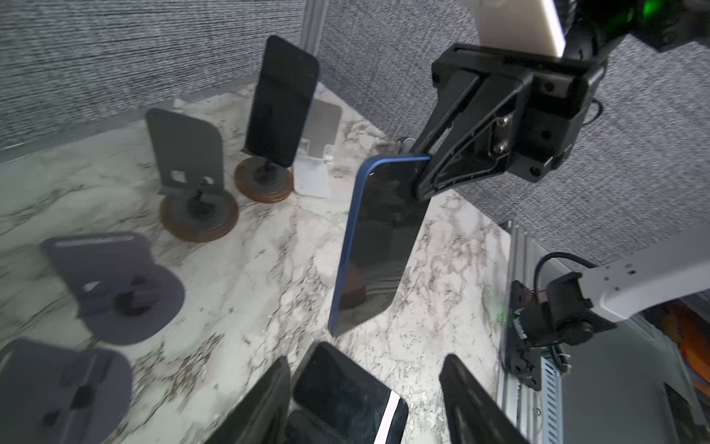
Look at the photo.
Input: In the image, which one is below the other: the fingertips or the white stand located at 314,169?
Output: The fingertips.
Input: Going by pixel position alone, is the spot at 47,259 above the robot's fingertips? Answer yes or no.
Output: Yes.
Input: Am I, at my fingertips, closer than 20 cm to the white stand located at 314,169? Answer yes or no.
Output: No.
